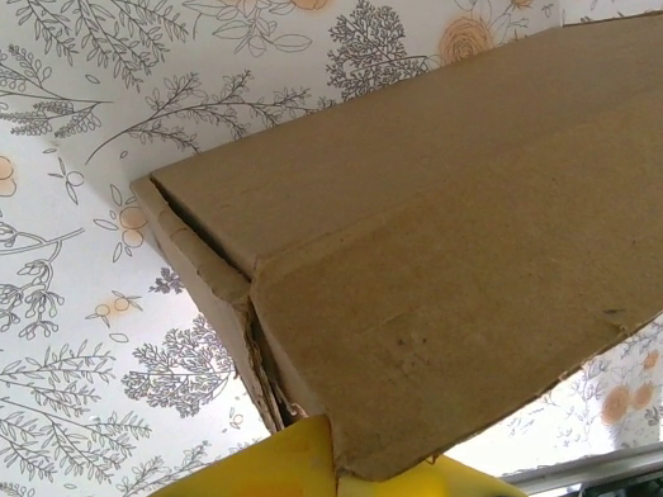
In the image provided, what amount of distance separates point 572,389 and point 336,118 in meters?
0.33

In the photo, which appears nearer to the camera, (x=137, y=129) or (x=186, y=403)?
(x=137, y=129)

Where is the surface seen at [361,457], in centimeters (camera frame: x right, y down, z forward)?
(0.5, 3.2, 7.4)

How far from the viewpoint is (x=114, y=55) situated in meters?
0.22

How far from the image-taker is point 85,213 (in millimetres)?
225

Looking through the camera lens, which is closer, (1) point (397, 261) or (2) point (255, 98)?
(1) point (397, 261)

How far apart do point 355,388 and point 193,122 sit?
0.19m

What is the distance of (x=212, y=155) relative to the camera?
0.24m

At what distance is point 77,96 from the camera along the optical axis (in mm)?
214

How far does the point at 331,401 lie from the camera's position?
8.5 centimetres

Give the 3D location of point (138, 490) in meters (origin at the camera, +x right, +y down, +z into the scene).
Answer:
(-0.106, 0.133, 0.266)

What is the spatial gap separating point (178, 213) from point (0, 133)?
8.8 cm

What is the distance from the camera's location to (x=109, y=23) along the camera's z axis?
0.21 m

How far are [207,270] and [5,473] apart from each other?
0.19 m

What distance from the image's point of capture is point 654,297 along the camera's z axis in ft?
0.32

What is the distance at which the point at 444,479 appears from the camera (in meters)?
0.07

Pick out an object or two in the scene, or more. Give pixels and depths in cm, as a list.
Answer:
- box (488, 212): 12.3 cm
